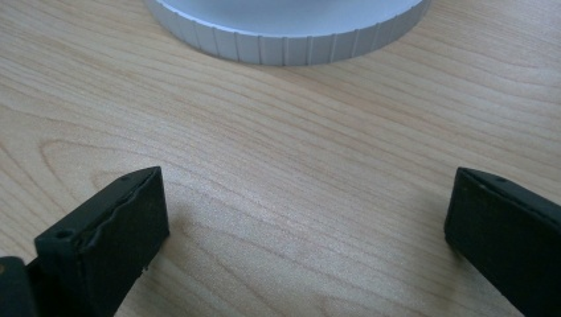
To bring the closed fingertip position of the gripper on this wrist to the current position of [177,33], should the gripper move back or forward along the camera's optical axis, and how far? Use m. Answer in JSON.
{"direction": "forward", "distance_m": 0.021}

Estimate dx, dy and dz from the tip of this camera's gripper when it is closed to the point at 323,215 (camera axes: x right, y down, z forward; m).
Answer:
(0.006, 0.013, -0.015)

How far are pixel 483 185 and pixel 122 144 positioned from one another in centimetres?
11.8

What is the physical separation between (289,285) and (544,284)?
60mm

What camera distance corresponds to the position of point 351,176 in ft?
0.340

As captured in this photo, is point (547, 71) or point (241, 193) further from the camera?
point (547, 71)

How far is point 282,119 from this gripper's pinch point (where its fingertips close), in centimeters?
2.4

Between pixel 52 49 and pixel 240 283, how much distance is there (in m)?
0.139

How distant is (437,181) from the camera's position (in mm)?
102

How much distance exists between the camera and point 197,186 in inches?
4.02

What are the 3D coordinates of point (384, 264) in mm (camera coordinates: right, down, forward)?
(33, 33, 90)

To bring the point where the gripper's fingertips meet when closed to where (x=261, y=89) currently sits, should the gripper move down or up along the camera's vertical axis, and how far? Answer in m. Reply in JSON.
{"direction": "up", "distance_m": 0.036}

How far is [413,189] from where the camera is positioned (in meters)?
0.101

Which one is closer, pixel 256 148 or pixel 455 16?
pixel 256 148

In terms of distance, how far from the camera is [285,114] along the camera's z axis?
116 millimetres

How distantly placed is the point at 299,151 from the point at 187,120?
1.84 inches

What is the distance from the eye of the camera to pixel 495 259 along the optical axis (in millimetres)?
68

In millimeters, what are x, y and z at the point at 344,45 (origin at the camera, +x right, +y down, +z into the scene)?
(28, -48, 123)

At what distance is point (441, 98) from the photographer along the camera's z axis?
12.0cm

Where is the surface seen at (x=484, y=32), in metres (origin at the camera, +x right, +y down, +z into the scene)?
(0.100, -0.061, 0.139)

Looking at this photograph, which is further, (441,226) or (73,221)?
(441,226)

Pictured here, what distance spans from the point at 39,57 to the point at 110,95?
4.6cm

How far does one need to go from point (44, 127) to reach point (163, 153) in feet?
0.169

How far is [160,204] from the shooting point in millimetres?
79

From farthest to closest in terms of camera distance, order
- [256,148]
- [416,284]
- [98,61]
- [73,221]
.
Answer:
[98,61], [256,148], [416,284], [73,221]

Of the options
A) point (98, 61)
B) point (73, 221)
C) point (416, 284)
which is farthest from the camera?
point (98, 61)

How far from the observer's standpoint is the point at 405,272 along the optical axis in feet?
0.290
